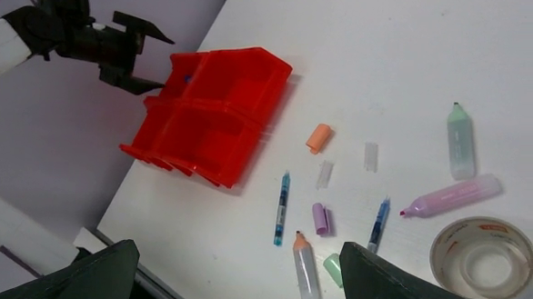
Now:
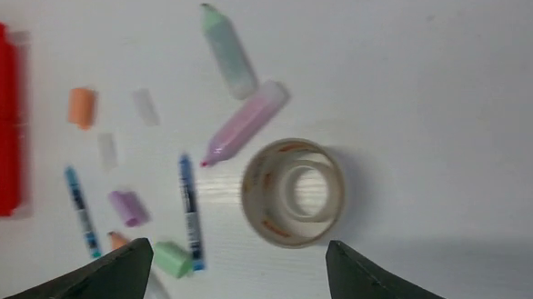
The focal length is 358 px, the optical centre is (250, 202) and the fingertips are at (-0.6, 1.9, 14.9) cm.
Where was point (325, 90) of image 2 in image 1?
out of view
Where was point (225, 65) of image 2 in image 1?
[455, 149]
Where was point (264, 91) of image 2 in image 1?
[481, 180]
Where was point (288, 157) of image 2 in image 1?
[483, 236]
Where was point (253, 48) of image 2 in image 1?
[485, 146]
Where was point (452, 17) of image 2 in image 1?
out of view
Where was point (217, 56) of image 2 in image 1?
[450, 141]
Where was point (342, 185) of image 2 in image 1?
[528, 279]
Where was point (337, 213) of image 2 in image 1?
[508, 296]
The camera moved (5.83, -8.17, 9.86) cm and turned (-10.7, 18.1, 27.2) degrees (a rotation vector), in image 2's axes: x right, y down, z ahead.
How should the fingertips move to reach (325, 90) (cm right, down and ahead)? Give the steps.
Same point in image 1: out of view, so can't triangulate
Estimated depth ~ 30.6 cm
Right of the camera = (x - centre x) * depth / focal length = (325 - 250) * 30.6 / 358 = 6.4 cm
Down from the camera = (y - centre y) * depth / focal length = (90 - 202) * 30.6 / 358 = -9.6 cm
From the fingertips = (right, down, depth) - fingertips = (6.4, -9.6, 30.6) - (-0.6, 1.9, 14.9) = (7.0, -11.5, 15.7) cm
Between the fingers? no
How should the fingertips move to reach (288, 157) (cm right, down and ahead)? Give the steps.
Same point in image 1: (483, 236)
Lens distortion: small
With the camera's turn undone = (483, 236) rotated by (10.7, -18.1, -27.2) degrees = (329, 97)
Parallax in y = 97 - 157 = -60 px
Pixels from centre = 97 - 202 = -105 px
Depth = (focal length * move down - pixels from centre * move ahead) / parallax = (358 * (-8.17) - (-105) * 9.86) / (-60) = (-2924.86 - (-1035.3)) / (-60) = -1889.56 / (-60) = 31.5 cm
Right of the camera = (x - centre x) * depth / focal length = (288 - 250) * 31.5 / 358 = 3.3 cm
Down from the camera = (y - centre y) * depth / focal length = (157 - 202) * 31.5 / 358 = -4.0 cm
From the fingertips = (right, down, depth) - fingertips = (3.3, -4.0, 31.5) - (-0.6, 1.9, 14.9) = (3.9, -5.9, 16.6) cm
Between the fingers? no
